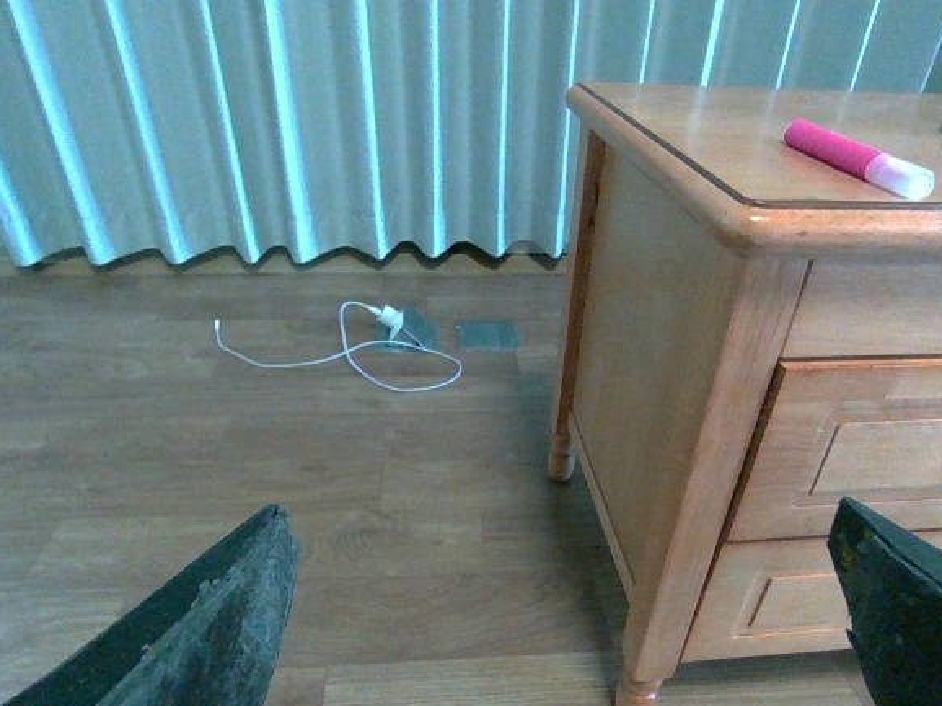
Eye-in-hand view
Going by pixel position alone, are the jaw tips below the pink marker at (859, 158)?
yes
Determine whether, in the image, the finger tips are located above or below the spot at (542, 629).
above
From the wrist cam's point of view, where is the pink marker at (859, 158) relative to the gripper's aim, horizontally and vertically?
right: 19.8 centimeters, up: 0.3 centimeters
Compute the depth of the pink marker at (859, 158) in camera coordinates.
36.3 centimeters
